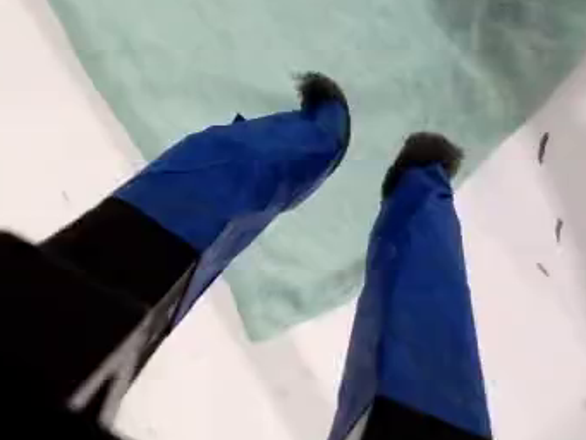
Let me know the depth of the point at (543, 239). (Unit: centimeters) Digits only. 28.6
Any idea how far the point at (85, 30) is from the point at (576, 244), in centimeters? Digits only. 21.6
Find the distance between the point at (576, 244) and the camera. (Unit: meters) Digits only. 0.281
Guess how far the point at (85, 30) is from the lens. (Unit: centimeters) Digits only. 35.8
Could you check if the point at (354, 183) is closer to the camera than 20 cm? No.
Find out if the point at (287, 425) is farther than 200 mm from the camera Yes.
